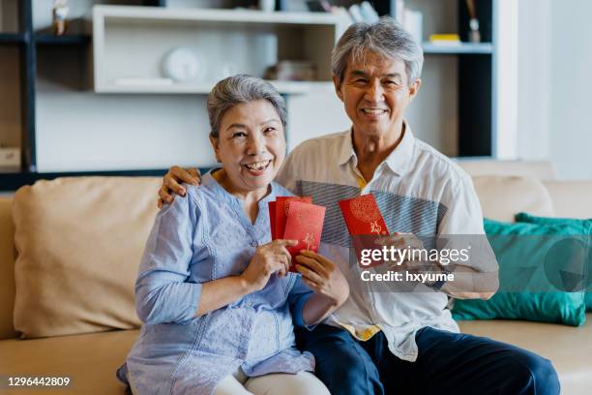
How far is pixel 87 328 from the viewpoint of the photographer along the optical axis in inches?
93.8

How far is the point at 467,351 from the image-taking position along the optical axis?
1.91 metres

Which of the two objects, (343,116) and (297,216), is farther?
(343,116)

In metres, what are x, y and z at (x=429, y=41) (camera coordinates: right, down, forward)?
(0.79, -0.92, 4.76)

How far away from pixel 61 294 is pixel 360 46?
43.3 inches

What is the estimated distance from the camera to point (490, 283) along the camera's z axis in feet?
6.74

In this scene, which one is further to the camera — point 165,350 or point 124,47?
point 124,47

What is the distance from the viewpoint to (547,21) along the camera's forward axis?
15.8 feet

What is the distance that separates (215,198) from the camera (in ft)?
6.18

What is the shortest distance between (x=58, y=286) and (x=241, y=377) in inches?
29.9

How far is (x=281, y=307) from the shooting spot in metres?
1.96

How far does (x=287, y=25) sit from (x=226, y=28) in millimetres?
328

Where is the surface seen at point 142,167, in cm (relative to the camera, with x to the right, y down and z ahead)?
(-81, -16, 424)

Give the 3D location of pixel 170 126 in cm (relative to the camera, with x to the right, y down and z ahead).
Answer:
(-67, -38, 430)

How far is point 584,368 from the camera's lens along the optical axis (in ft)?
7.27

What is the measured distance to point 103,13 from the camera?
3734 mm

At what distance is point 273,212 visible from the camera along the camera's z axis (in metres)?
1.79

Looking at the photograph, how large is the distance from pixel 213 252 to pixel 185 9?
2359 mm

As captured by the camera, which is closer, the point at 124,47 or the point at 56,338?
the point at 56,338

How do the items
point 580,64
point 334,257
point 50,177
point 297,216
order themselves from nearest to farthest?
point 297,216
point 334,257
point 50,177
point 580,64

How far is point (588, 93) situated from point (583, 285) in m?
2.27

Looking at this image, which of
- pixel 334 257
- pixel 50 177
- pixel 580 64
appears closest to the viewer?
pixel 334 257

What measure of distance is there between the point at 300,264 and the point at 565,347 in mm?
982
